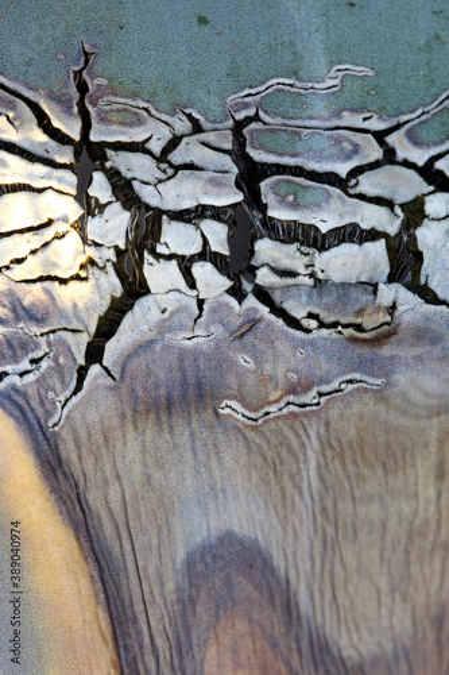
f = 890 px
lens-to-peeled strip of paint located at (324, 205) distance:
19.3cm.
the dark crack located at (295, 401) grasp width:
0.4cm.
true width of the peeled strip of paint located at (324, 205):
0.9cm.
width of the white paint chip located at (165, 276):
0.8cm.
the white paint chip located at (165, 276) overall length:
1.3cm.
